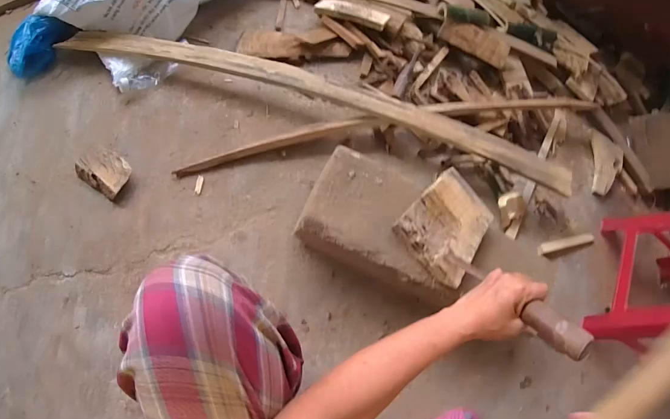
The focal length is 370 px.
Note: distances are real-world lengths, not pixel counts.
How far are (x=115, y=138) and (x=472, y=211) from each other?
72.2cm

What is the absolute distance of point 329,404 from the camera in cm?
28.8

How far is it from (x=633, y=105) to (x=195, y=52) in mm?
1417

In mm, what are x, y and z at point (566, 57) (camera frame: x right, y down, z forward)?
(677, -509, 915)

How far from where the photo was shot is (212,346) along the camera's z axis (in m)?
0.225

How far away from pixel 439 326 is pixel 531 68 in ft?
2.959

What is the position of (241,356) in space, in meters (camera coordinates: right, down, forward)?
(-0.070, 0.101, 0.244)

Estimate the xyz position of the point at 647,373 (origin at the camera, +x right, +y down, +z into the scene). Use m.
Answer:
(0.243, 0.123, 0.192)

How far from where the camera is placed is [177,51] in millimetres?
720

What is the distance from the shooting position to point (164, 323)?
0.707 ft

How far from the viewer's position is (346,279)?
67.2cm

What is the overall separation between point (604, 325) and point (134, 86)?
48.48 inches

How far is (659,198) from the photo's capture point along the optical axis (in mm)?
986

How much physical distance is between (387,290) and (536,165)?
1.406ft

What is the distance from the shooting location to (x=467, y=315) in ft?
1.272

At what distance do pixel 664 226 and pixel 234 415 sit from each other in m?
0.970

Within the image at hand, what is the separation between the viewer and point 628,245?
712mm

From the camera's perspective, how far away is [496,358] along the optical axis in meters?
0.683
